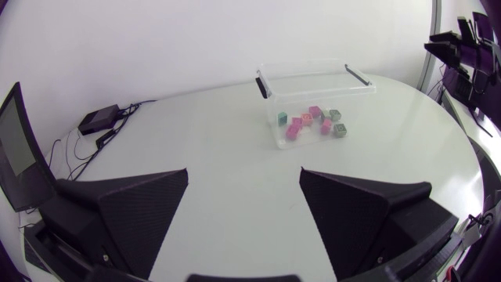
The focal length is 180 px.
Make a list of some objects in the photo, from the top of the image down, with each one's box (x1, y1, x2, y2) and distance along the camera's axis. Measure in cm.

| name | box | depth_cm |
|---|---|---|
| clear plastic box | [258, 59, 377, 149] | 51.1 |
| pink cube | [309, 106, 322, 118] | 37.5 |
| teal cube | [330, 110, 341, 121] | 39.5 |
| teal cube | [278, 112, 287, 126] | 38.1 |
| pink cube | [301, 113, 313, 125] | 39.0 |
| pink cube | [321, 118, 332, 135] | 42.3 |
| pink cube | [286, 124, 301, 140] | 41.6 |
| green cube | [333, 124, 347, 137] | 44.1 |

